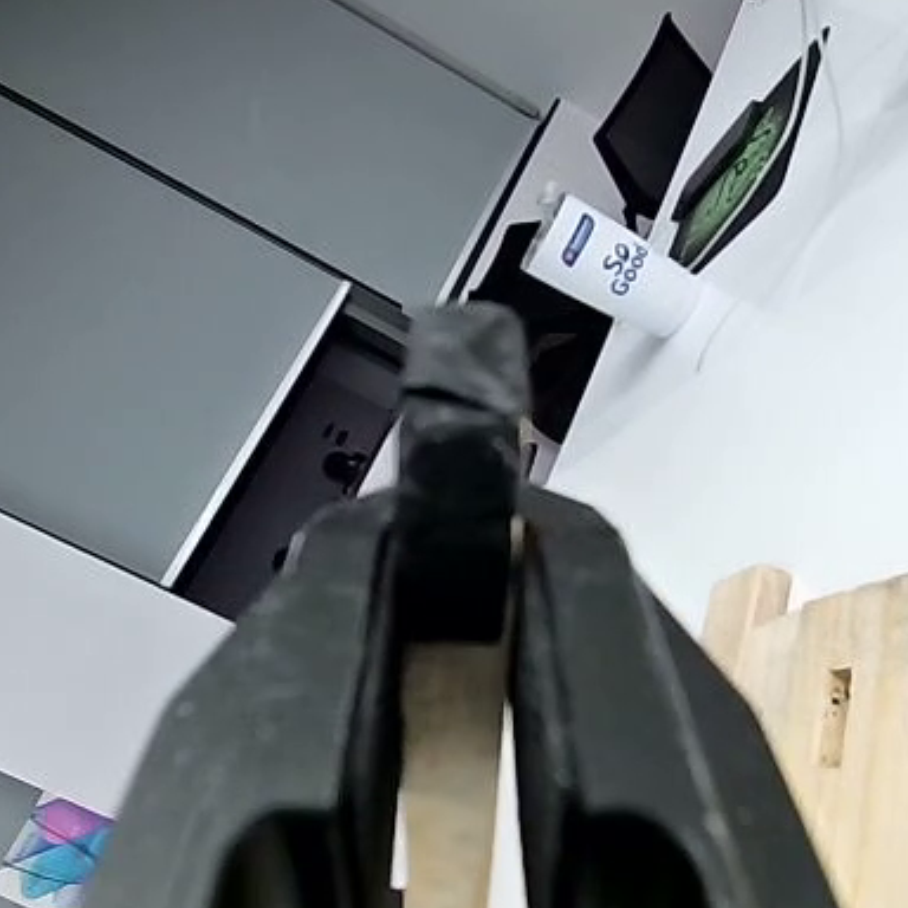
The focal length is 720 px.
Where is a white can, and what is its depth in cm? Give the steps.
Pixel: (585, 256)
Endpoints: (542, 229), (686, 315)
Apparent size = sqrt((686 - 542)^2 + (315 - 229)^2) = 168 px
Real size ≈ 16.9 cm
Depth = focal length * real size / apparent size = 720 * 16.9 / 168 = 72.4 cm
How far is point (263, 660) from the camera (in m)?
0.066
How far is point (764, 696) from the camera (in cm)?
29.7
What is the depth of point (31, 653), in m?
1.609
